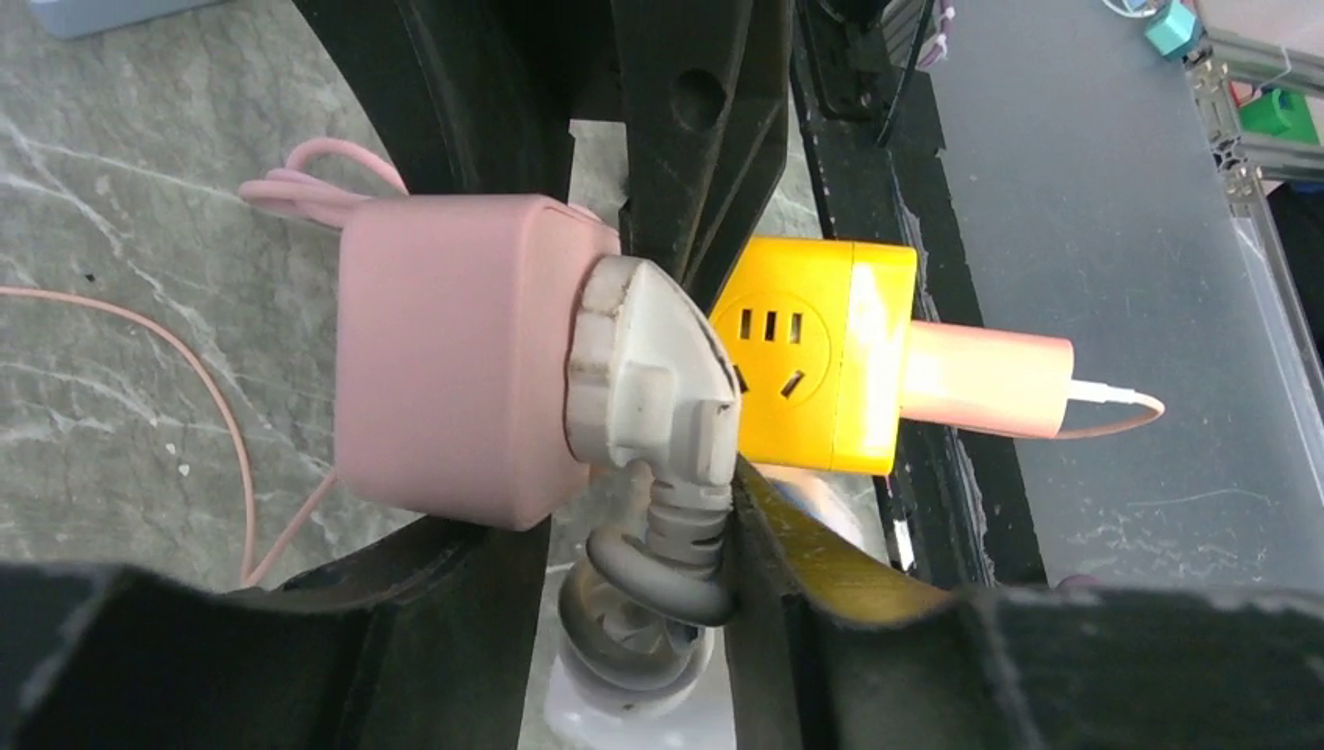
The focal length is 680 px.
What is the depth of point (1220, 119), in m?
0.691
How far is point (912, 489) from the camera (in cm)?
43.2
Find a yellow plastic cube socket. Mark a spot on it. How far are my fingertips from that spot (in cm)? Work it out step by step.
Where the fingertips would meet: at (632, 458), depth ≈ 14.9 cm
Yellow plastic cube socket: at (811, 313), depth ≈ 16.9 cm
Forward = object depth − fingertip depth = 16.9 − 14.9 = 2.0 cm
Right of the fingertips ≈ 4.4 cm
Down from the fingertips ≈ -3.4 cm
Total distance = √(forward² + right² + down²) = √(2.0² + 4.4² + (-3.4)²) = 5.9 cm
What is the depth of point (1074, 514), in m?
0.481
